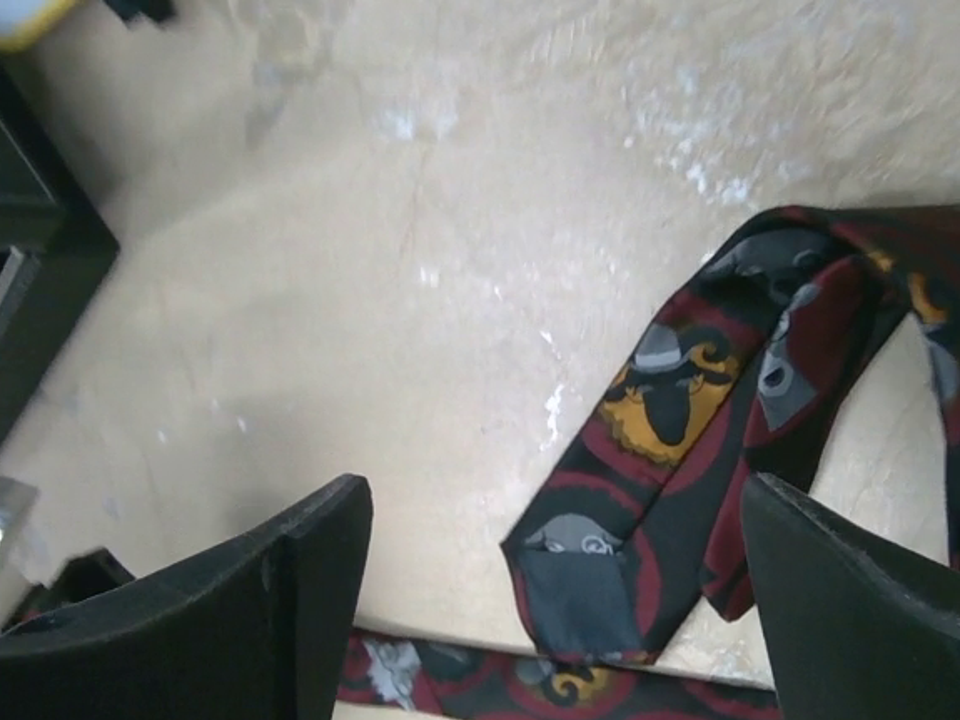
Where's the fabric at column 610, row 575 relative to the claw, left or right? I'm going with right.
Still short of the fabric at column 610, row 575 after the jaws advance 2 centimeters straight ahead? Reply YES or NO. YES
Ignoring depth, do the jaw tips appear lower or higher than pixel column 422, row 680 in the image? The jaw tips are higher in the image.
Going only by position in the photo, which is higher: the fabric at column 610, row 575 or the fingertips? The fingertips are higher in the photo.
